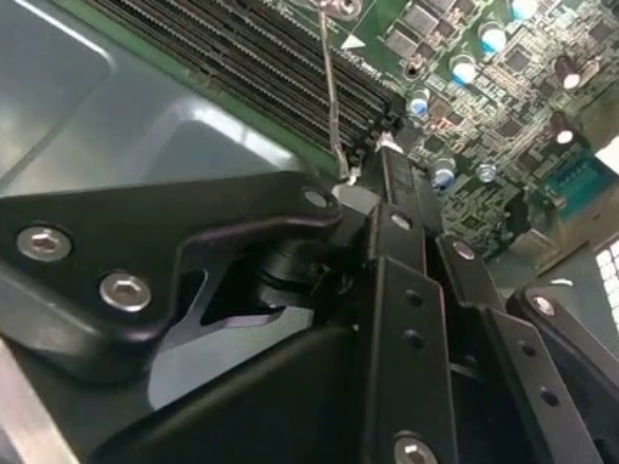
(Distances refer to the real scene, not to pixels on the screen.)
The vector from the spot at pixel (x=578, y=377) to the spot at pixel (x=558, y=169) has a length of 5.4 in.
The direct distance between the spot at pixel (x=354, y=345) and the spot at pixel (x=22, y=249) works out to 1.8 in.
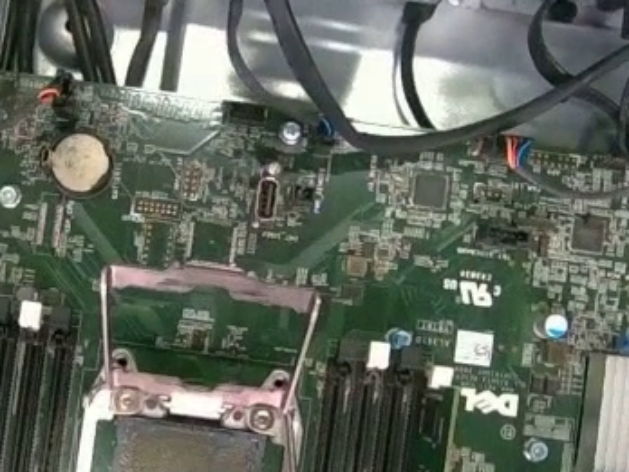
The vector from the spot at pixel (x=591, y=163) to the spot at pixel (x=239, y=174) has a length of 5.0 in.
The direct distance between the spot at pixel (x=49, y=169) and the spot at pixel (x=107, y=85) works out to 1.5 in.
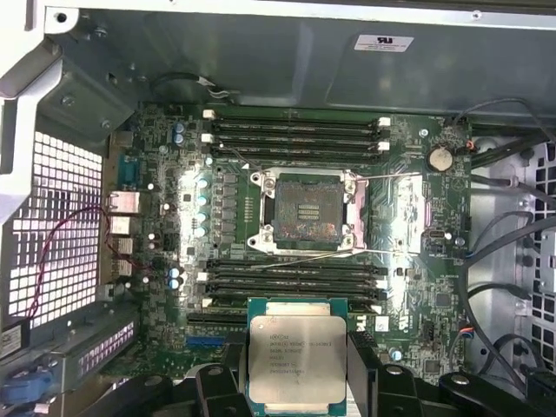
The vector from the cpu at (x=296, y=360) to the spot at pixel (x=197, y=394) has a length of 2.3 in.
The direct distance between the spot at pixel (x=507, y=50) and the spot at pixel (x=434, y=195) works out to 5.5 in.
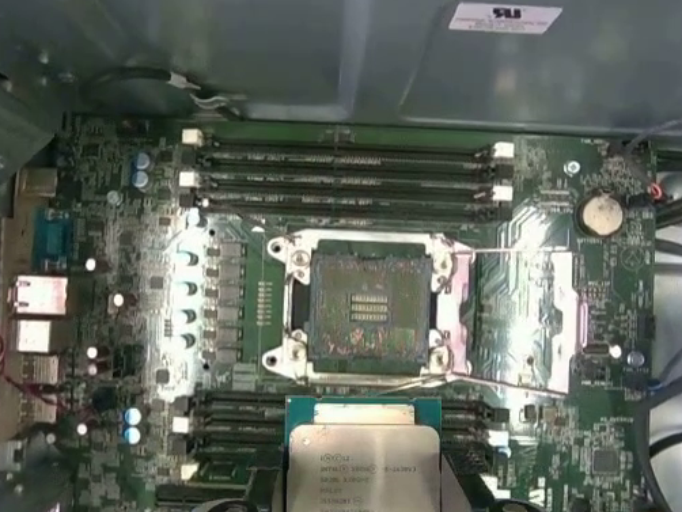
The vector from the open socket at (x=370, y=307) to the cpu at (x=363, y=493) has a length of 5.0 in.
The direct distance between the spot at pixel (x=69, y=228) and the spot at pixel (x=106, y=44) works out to 4.4 in.
